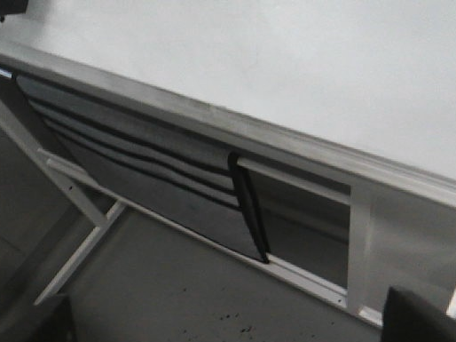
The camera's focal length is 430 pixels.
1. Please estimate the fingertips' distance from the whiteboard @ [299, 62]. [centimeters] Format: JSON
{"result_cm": 24.1}
